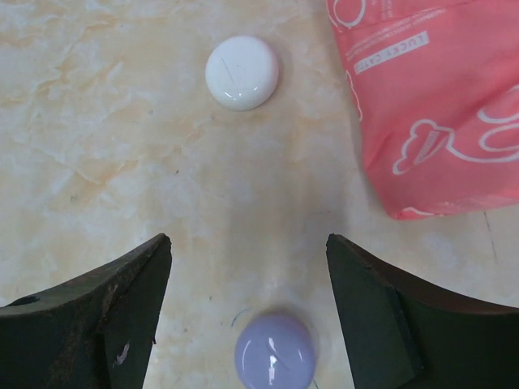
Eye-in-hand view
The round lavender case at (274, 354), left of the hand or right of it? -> Right.
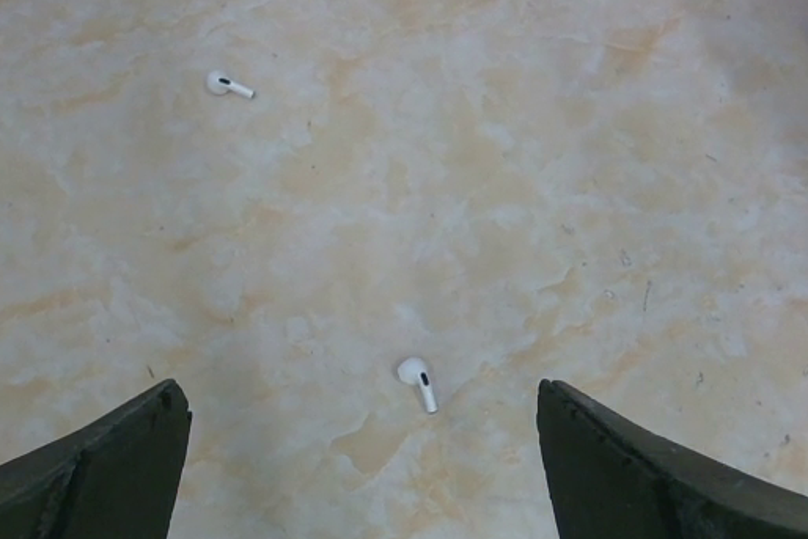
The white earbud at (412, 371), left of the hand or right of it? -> Right.
